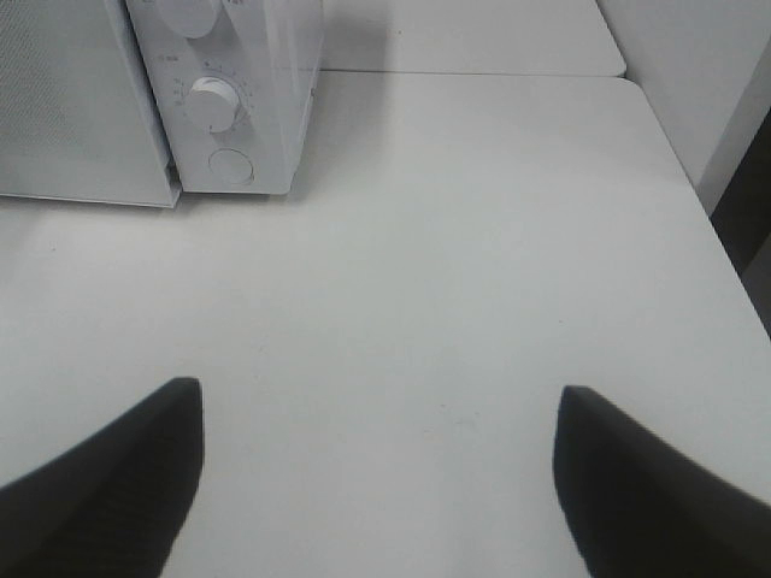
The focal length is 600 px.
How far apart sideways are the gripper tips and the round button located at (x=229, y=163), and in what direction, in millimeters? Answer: 118 millimetres to the left
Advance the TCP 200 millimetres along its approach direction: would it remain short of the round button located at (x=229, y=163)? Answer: Yes
